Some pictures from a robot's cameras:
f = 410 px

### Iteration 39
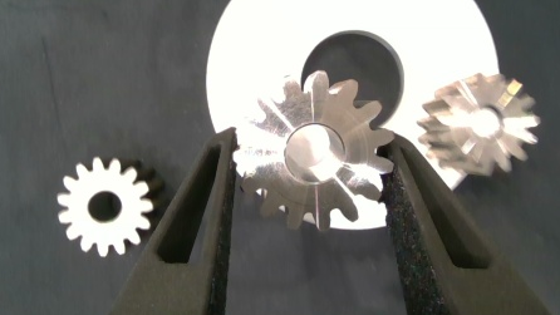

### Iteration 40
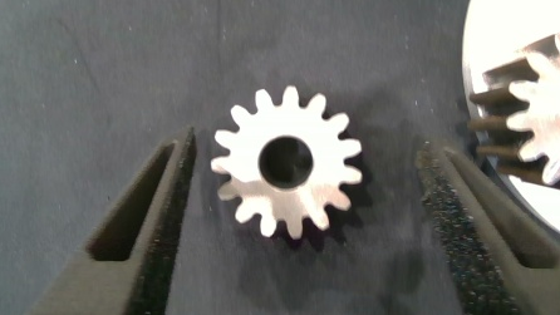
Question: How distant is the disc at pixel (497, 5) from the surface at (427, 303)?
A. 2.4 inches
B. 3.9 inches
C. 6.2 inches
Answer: B

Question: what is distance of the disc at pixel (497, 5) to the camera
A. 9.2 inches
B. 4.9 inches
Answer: B

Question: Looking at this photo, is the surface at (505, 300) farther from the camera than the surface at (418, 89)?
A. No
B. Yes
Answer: A

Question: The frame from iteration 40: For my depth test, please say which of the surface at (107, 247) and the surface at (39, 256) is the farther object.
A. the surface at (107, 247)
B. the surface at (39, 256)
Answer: B

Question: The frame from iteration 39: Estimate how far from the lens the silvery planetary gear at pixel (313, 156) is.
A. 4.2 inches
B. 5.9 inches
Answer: A

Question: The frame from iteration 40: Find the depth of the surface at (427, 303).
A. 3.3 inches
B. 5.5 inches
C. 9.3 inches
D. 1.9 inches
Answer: B

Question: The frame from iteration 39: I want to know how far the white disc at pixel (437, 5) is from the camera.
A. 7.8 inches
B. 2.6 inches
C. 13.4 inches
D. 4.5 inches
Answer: A

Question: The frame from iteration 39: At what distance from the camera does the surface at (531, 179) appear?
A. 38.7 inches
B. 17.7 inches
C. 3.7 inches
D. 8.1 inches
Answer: D

